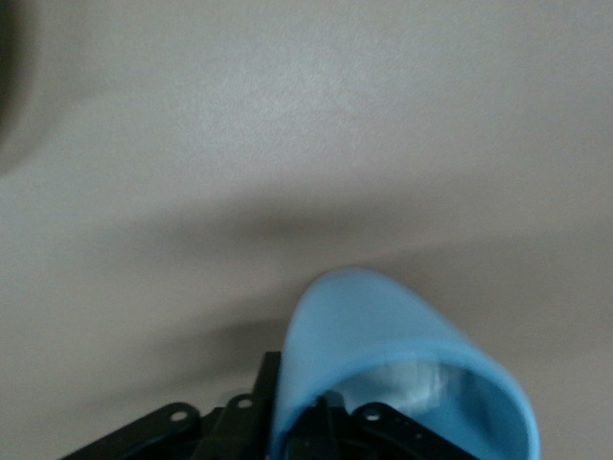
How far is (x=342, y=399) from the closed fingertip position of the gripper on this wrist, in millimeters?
44

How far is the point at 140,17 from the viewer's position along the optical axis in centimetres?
16.8

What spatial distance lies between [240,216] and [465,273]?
0.124 m

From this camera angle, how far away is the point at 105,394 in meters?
0.205

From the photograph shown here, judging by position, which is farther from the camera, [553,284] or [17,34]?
[553,284]

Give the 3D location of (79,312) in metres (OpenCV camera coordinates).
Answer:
(-0.121, 0.042, 0.195)

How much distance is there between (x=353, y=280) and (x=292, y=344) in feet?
0.163

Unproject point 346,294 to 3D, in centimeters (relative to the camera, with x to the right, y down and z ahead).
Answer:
(1.8, 2.9, 17.8)

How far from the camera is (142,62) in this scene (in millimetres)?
172

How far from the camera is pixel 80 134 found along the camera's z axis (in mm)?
177

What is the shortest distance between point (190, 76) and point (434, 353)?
0.547ft

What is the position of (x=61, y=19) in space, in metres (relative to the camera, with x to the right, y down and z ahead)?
(-0.112, -0.097, 0.167)

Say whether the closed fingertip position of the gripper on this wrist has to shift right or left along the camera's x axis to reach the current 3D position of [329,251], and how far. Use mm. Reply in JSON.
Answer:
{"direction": "right", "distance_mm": 21}

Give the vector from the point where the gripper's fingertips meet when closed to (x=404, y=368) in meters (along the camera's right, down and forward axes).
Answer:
(0.060, 0.007, 0.028)

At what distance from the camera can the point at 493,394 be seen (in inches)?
6.77

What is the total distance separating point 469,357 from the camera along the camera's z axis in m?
0.170

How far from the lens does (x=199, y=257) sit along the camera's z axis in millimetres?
192

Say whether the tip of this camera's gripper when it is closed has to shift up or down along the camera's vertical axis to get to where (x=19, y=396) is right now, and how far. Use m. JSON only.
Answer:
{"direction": "down", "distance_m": 0.027}

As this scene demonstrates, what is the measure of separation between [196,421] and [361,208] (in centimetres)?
12.2

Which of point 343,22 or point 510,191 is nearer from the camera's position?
point 343,22

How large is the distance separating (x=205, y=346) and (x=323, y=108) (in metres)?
0.139

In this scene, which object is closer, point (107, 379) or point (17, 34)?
point (17, 34)

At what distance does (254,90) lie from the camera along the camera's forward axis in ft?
0.581

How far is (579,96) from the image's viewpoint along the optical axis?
185 mm

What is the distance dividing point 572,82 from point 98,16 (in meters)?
0.229
